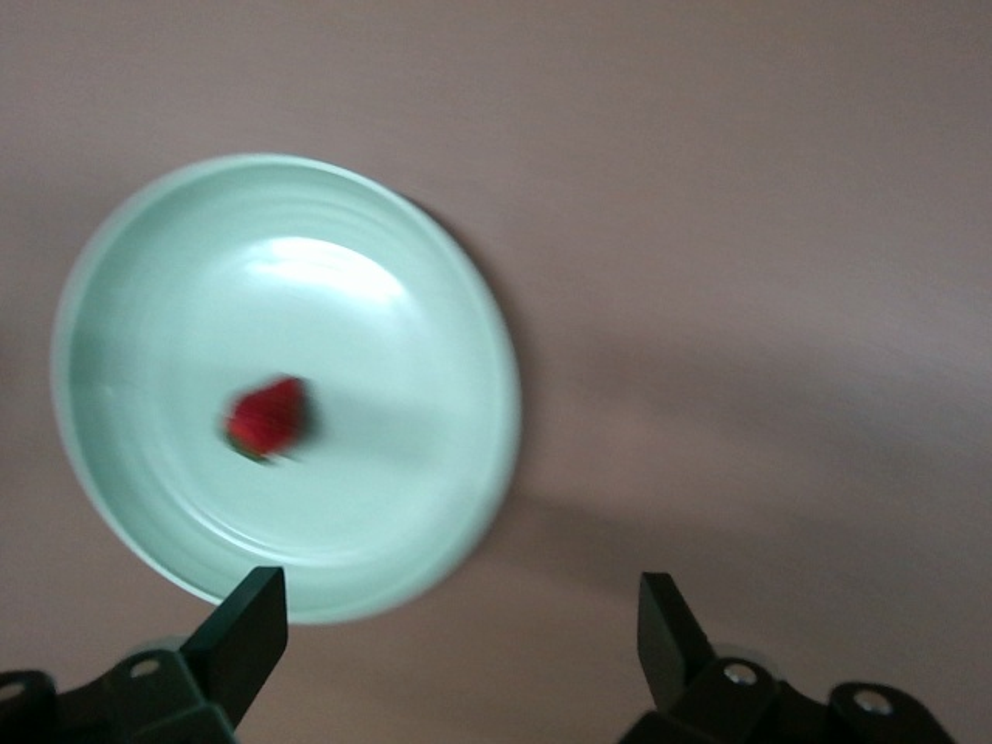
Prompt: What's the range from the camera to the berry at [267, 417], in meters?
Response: 0.248 m

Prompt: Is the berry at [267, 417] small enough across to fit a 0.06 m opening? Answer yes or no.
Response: yes

